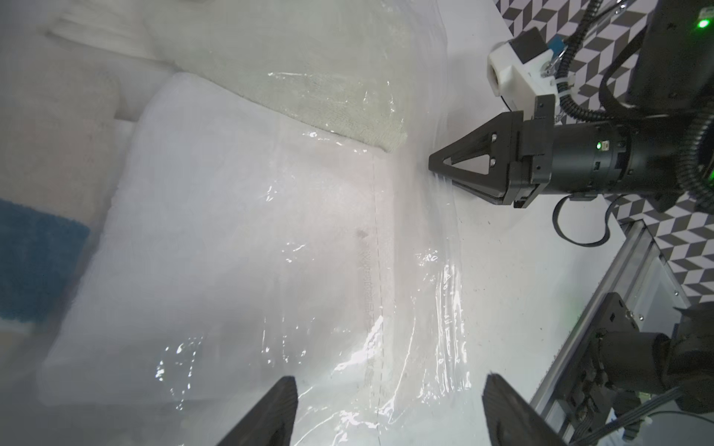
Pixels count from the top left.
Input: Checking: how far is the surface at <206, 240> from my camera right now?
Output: 14.7 cm.
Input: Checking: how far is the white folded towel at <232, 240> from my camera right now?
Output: 15.3 cm.
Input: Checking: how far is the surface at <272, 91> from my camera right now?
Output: 18.1 cm.
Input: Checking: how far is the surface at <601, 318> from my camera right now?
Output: 33.3 cm.
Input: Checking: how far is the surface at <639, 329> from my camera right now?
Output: 37.0 cm.
